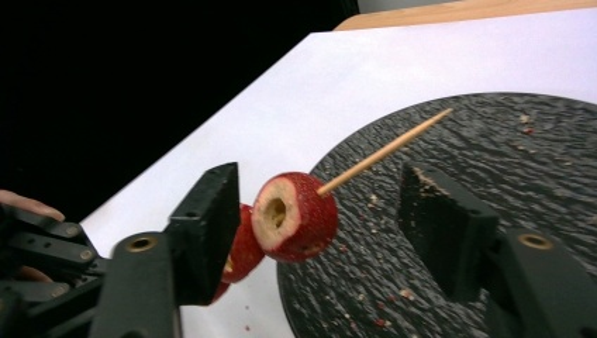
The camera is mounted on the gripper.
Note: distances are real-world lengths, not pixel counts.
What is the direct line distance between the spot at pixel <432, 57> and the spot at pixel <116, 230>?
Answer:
Around 42.5 centimeters, point to point.
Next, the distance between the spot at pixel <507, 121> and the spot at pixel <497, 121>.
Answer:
Roughly 0.5 centimeters in a straight line.
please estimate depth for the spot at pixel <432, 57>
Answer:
32.1 centimeters or so.
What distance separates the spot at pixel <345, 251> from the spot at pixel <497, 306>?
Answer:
Roughly 13.0 centimeters in a straight line.
